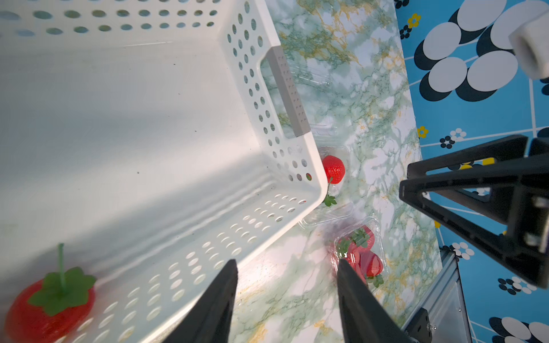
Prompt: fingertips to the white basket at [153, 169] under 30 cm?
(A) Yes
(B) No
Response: (A)

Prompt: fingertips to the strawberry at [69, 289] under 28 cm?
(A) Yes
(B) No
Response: (A)

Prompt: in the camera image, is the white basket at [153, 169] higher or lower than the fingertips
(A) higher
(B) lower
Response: (A)

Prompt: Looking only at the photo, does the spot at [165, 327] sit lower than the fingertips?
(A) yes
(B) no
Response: (A)

